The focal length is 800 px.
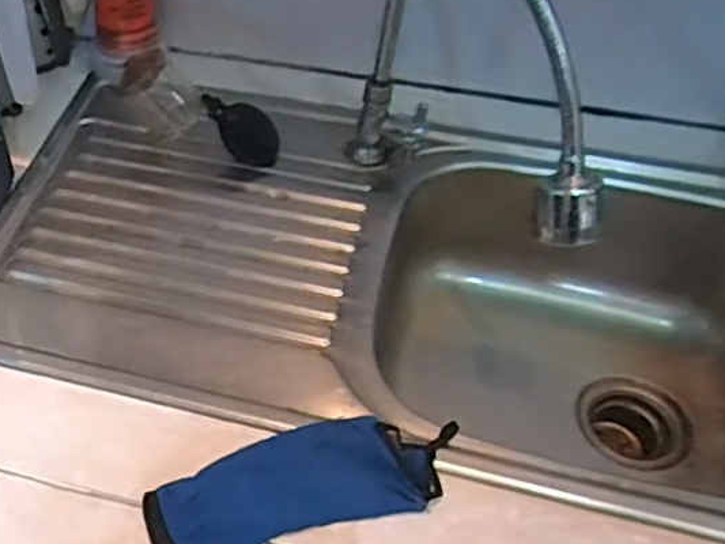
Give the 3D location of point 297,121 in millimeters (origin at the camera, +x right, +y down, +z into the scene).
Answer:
(-77, -163, 899)

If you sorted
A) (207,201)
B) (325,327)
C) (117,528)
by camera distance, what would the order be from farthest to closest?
(207,201) > (325,327) > (117,528)

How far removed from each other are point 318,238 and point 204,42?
35.9 cm

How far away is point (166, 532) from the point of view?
1.832 ft

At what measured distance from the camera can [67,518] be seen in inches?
22.28

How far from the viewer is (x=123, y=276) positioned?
739 mm

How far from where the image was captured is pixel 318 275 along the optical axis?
77.0 centimetres

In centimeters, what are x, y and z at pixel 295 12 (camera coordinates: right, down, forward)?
(-8.2, -29.3, 94.4)

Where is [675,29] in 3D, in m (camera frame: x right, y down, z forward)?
(0.322, -0.255, 0.971)

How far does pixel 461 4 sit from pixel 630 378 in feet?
1.453

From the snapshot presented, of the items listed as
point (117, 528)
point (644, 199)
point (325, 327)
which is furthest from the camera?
point (644, 199)

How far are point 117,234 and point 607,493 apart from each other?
0.492 m

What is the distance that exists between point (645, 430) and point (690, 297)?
15.5cm

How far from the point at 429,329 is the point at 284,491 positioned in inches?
15.11

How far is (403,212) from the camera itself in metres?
0.858

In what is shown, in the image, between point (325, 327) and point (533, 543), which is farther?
point (325, 327)

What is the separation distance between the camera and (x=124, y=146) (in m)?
0.862

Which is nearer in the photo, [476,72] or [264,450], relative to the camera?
[264,450]

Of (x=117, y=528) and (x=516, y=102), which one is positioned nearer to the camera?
(x=117, y=528)

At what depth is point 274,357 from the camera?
69.3cm

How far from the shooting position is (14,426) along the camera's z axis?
23.75 inches

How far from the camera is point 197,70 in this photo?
3.350 feet

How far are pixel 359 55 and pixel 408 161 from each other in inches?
6.07
